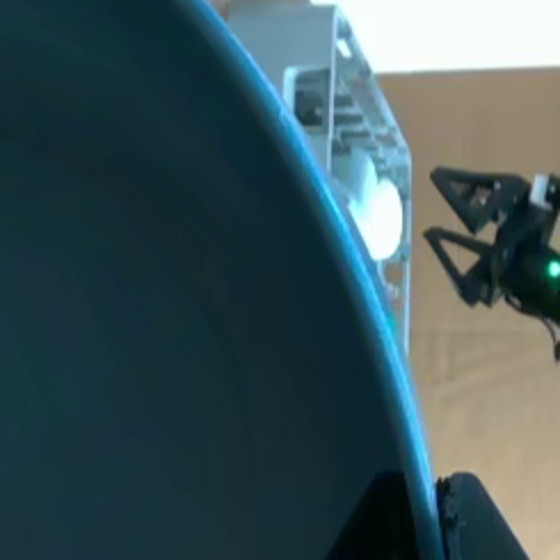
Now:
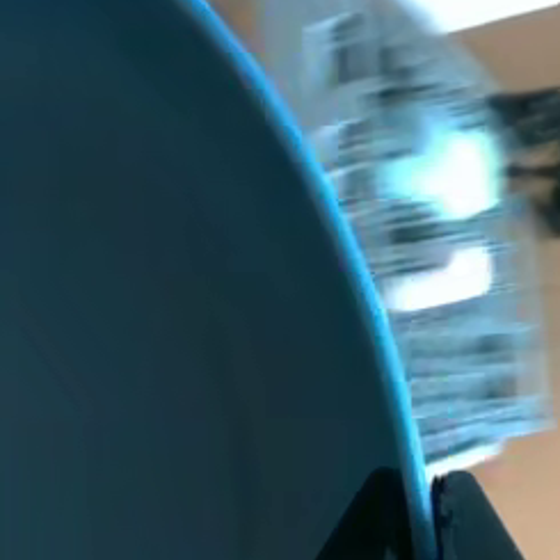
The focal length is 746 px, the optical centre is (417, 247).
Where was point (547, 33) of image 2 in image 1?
[454, 95]
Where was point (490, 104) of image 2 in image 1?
[441, 178]
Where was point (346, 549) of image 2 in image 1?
on the gripper
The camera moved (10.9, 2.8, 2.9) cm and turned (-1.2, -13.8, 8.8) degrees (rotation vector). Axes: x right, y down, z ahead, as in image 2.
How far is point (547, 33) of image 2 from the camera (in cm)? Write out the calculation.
Match in image 1: (454, 95)
Lens distortion: small
Without the rotation = (454, 95) rotated by (1.2, 13.8, -8.8) degrees = (613, 54)
Parallax in x = 613 - 547 = 66 px
Pixels from centre = 613 - 417 = 196 px
Depth = (focal length * move right - pixels from centre * move ahead) / parallax = (746 * 10.9 - 196 * 2.9) / 66 = (8131.4 - 568.4) / 66 = 7563 / 66 = 114.6 cm
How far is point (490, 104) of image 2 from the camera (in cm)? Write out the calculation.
Match in image 1: (441, 178)
Lens distortion: small
Without the rotation = (441, 178) rotated by (1.2, 13.8, -8.8) degrees = (613, 142)
Parallax in x = 613 - 490 = 123 px
Pixels from centre = 613 - 417 = 196 px
Depth = (focal length * move right - pixels from centre * move ahead) / parallax = (746 * 10.9 - 196 * 2.9) / 123 = (8131.4 - 568.4) / 123 = 7563 / 123 = 61.5 cm
